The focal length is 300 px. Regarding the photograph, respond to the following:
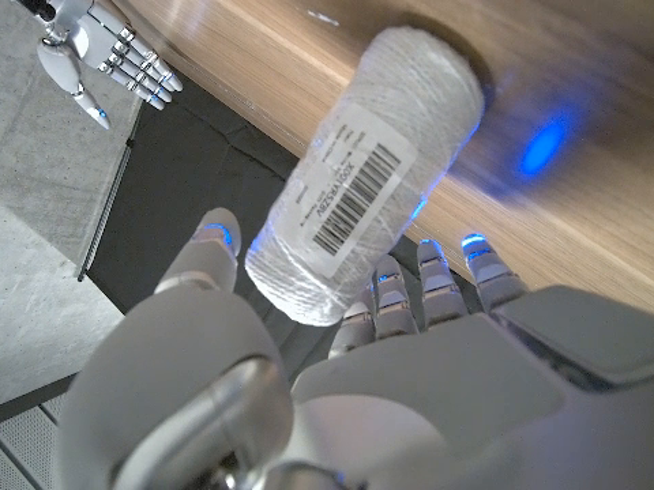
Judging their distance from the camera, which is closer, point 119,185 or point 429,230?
point 429,230

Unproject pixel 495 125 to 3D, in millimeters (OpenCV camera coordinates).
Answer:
(67, -44, 128)

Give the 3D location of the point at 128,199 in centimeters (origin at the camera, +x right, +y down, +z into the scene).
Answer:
(-76.5, -16.1, 112.7)

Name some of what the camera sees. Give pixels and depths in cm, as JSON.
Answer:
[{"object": "barcode label", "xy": [357, 172], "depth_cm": 10.3}]

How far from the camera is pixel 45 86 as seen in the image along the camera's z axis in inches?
31.60

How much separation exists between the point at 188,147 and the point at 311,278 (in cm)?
108.4

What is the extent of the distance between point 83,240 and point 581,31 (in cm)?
151.2

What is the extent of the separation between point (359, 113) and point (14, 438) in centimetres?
188.8

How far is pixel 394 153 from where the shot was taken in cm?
10.2

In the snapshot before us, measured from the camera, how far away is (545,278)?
11.03 inches

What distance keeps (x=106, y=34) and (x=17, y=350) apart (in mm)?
1389

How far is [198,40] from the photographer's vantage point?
35.5 cm

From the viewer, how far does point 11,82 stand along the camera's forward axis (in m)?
0.736

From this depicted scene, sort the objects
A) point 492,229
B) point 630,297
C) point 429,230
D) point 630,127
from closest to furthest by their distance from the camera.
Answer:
point 630,127, point 630,297, point 492,229, point 429,230

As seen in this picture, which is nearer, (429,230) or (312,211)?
(312,211)

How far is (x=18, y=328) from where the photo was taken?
1.117 meters

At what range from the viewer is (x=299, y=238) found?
10.8 cm

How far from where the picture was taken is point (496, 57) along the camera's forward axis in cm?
9.7
